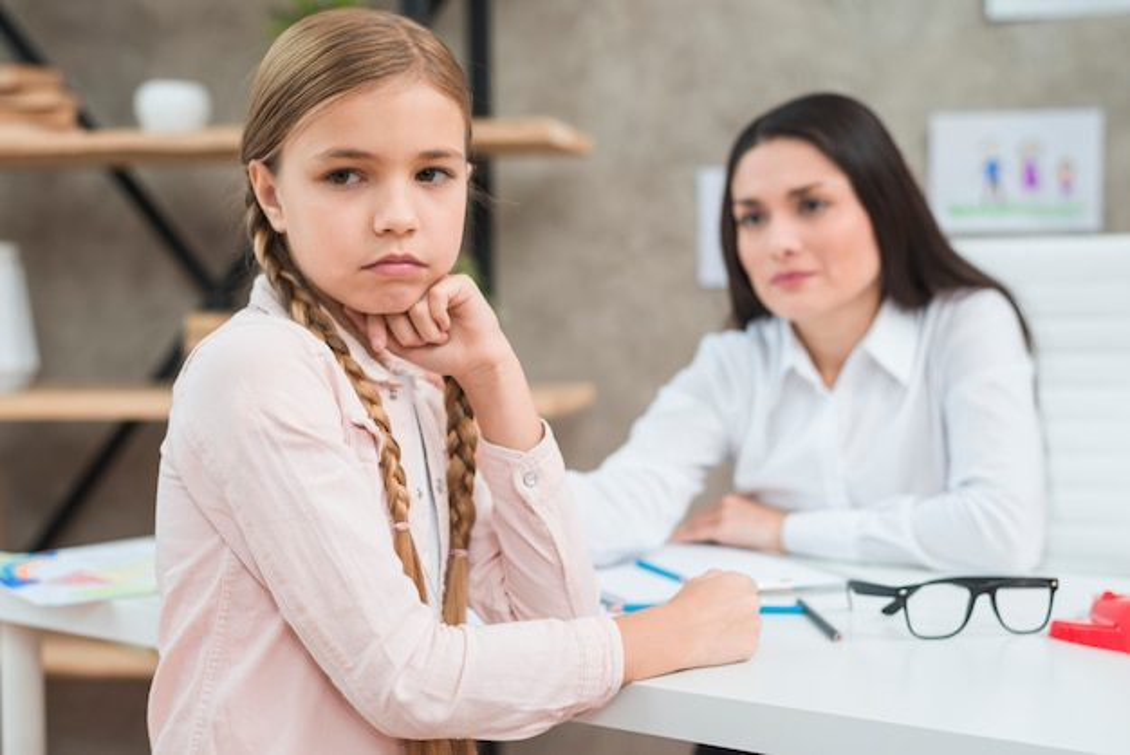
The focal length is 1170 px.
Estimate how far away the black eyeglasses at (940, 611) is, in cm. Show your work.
Edge pixels: (848, 597), (1057, 589)
True size across the view ≈ 17.5 cm
Size in pixels = sqrt((1057 - 848)^2 + (597 - 589)^2) = 209 px
Depth = focal length * true size / size in pixels = 1170 * 17.5 / 209 = 98.0 cm
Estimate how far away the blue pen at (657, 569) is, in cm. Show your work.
Edge pixels: (635, 561), (685, 580)
True size across the view ≈ 5.3 cm
Size in pixels = sqrt((685 - 635)^2 + (580 - 561)^2) = 53 px
Depth = focal length * true size / size in pixels = 1170 * 5.3 / 53 = 117.0 cm
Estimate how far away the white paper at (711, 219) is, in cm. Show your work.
Edge pixels: (710, 165), (712, 288)
True size across the view ≈ 23.5 cm
Size in pixels = sqrt((712 - 710)^2 + (288 - 165)^2) = 123 px
Depth = focal length * true size / size in pixels = 1170 * 23.5 / 123 = 223.5 cm
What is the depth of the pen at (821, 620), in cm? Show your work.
Edge pixels: (797, 600), (840, 641)
True size across the view ≈ 4.9 cm
Size in pixels = sqrt((840 - 797)^2 + (641 - 600)^2) = 59 px
Depth = focal length * true size / size in pixels = 1170 * 4.9 / 59 = 97.2 cm
